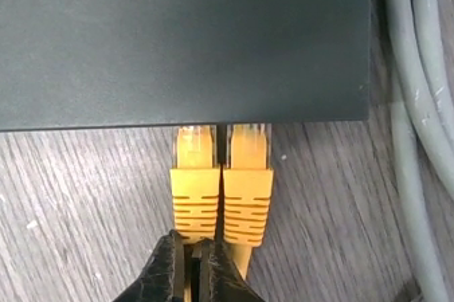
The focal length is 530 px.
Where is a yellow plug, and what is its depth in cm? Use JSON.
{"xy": [196, 172], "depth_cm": 13.7}
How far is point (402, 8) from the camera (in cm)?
13.5
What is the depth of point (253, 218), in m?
0.138
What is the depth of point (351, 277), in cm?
15.8
